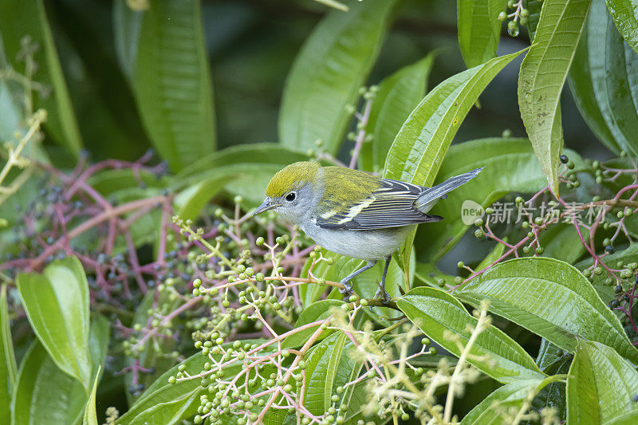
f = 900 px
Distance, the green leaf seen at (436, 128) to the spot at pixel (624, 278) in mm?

Straight line: 103 millimetres.

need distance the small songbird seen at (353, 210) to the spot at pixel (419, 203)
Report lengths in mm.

Around 37 millimetres.

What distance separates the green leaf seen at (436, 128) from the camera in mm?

It's roughly 388 millimetres from the lens.

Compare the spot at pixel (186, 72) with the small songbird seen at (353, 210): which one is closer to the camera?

The small songbird seen at (353, 210) is closer.

